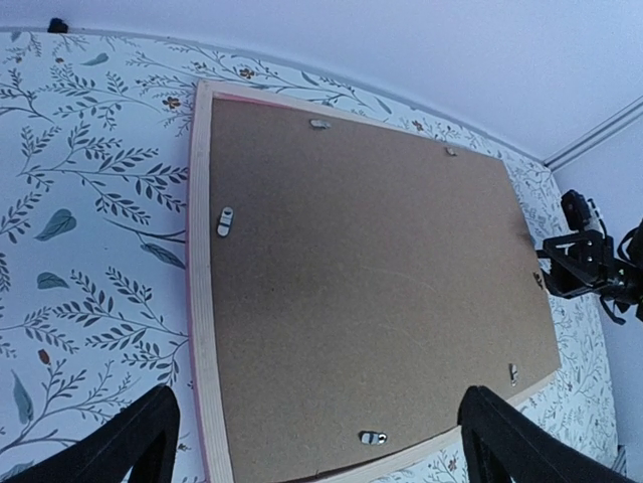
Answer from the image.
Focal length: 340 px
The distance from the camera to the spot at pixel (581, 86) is 46.1 cm.
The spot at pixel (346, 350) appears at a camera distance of 24.0 cm.
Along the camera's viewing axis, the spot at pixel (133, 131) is 23.8 cm out.
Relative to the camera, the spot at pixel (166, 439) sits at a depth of 8.3 cm.
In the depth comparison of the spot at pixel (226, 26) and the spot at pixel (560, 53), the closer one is the spot at pixel (226, 26).
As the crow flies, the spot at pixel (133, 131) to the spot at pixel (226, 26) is 17.0 cm.
